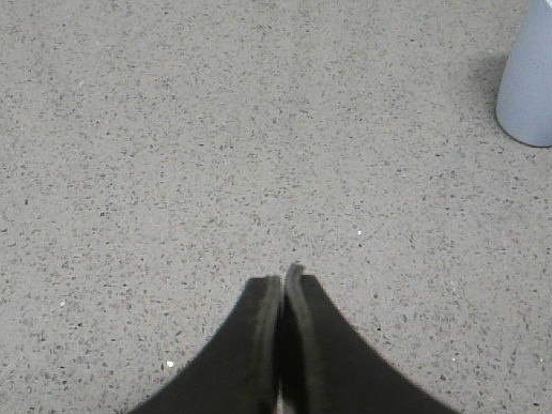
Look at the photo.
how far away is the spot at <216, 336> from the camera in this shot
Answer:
Roughly 9 cm.
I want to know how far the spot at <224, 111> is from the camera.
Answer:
I'd estimate 38 cm.
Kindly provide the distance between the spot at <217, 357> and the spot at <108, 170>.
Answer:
My estimate is 29 cm.
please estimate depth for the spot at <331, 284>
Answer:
It's 31 cm away.
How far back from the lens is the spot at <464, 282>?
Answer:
It's 31 cm away.
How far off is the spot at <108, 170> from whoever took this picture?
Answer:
The camera is 35 cm from the spot at <108, 170>.
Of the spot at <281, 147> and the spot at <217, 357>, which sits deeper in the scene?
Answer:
Looks like the spot at <281, 147>.
